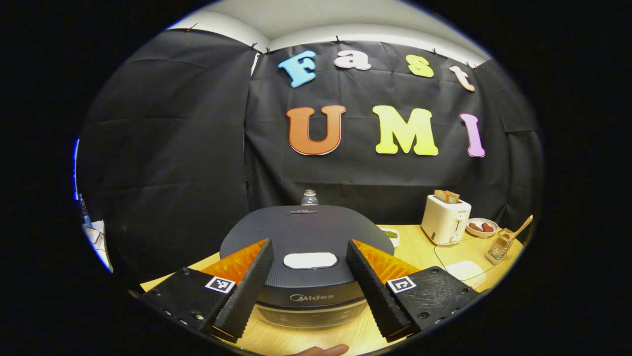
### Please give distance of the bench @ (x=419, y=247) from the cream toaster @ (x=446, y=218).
Approximately 5 in.

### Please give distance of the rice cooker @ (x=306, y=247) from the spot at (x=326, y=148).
Approximately 25 in.

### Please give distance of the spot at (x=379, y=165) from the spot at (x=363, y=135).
Approximately 7 in.

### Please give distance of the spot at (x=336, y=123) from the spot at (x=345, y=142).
Approximately 5 in.

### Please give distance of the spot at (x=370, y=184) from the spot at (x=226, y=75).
Approximately 41 in.

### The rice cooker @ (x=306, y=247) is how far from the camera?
The rice cooker @ (x=306, y=247) sits about 6 in away.

